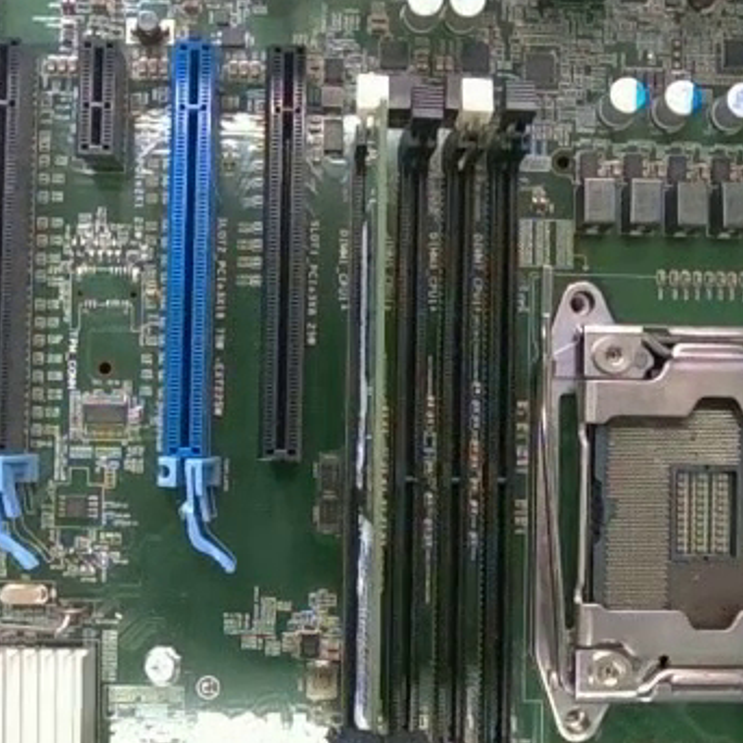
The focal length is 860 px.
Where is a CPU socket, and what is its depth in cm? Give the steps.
Position in the image: (711, 561)
Opposite edges: (714, 329), (714, 700)
Size in the image = 700 - 329 = 371 px
Physical size ≈ 8.3 cm
Depth = focal length * physical size / size in the image = 860 * 8.3 / 371 = 19.2 cm
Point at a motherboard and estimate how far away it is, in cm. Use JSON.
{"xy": [227, 342], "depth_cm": 19.1}
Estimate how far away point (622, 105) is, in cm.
18.9
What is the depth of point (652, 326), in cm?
19.3
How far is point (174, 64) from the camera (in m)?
0.185
